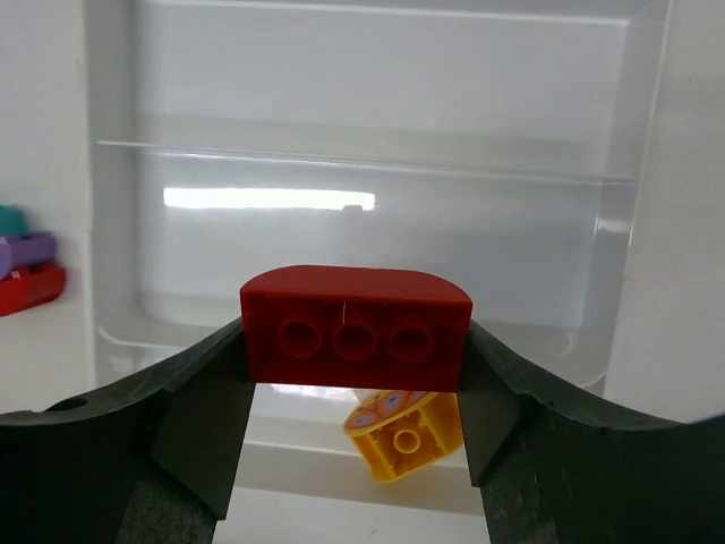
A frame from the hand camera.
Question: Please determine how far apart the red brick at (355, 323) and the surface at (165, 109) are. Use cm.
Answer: 19.3 cm

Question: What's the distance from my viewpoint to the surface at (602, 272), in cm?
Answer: 22.9 cm

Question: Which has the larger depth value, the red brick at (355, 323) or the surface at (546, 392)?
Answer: The red brick at (355, 323)

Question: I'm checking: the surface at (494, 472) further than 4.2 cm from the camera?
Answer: Yes

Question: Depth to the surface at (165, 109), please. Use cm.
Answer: 24.3 cm

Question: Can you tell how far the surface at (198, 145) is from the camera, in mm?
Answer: 244 mm

